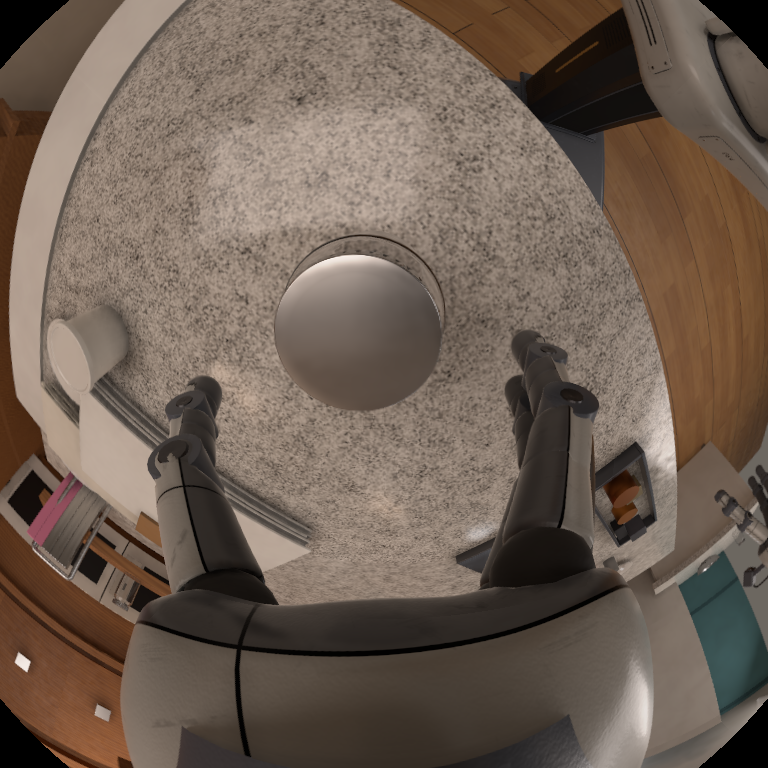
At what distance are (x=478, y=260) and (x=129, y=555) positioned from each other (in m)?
2.53

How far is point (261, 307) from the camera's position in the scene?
0.30 meters

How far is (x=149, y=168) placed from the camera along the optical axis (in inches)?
7.98

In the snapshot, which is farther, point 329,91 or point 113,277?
point 113,277

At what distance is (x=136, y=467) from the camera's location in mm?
376

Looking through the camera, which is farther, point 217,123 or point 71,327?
point 71,327

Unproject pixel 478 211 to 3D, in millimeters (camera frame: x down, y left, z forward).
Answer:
(-165, -90, 243)

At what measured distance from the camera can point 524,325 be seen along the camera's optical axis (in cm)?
30.0

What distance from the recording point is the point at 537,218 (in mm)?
241

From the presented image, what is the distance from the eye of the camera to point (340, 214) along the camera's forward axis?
0.25 metres

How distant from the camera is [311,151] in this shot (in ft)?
0.71

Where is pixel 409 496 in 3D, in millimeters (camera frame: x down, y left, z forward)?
(175, -40, 443)

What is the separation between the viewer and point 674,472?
1.473 ft

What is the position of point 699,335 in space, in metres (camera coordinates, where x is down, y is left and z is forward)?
(-0.328, -2.134, 1.190)

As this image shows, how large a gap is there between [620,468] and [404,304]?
1.661 feet

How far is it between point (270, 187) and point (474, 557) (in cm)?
68.4

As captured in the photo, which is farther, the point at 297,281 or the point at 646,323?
the point at 646,323

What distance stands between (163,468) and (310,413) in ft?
0.99

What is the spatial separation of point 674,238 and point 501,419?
1751mm

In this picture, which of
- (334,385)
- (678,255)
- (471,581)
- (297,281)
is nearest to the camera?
(297,281)

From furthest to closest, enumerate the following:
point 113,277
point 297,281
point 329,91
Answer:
point 113,277
point 329,91
point 297,281

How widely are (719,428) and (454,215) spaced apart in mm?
3667

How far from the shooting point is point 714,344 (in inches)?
47.47
